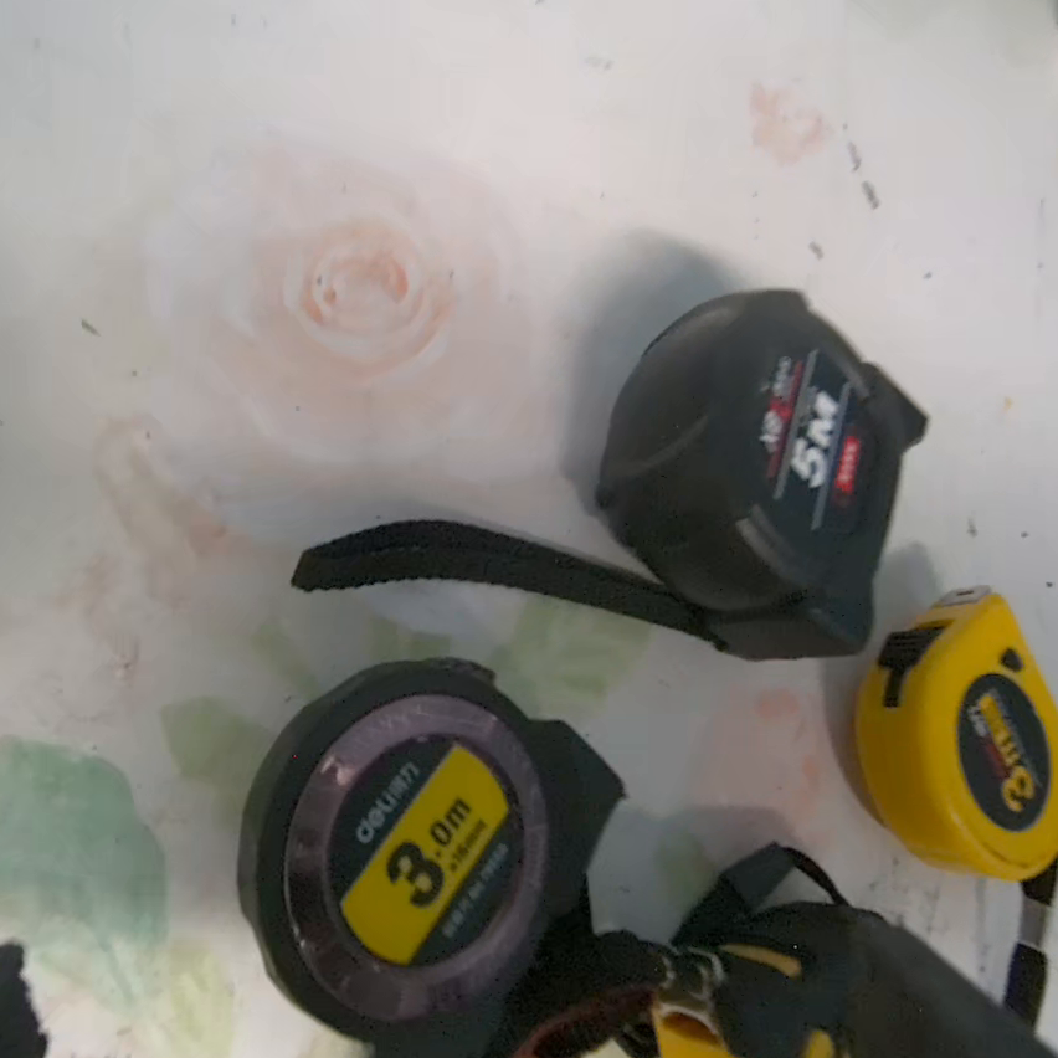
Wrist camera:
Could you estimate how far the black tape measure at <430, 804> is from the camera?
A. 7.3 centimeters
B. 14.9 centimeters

B

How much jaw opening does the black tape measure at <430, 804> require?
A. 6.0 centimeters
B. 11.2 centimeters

A

